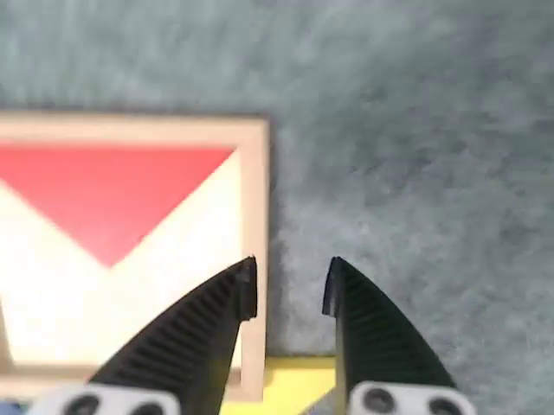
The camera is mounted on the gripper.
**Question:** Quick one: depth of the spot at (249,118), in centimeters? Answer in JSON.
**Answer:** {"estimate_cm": 14.2}

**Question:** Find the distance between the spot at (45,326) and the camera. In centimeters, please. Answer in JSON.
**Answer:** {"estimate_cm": 17.7}

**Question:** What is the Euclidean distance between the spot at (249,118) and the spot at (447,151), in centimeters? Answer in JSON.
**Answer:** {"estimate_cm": 7.3}

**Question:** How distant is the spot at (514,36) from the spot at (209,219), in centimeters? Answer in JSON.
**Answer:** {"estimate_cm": 12.4}

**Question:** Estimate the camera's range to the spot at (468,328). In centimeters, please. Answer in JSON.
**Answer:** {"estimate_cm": 17.0}

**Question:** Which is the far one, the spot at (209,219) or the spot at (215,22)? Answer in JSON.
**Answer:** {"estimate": "spot at (209,219)"}

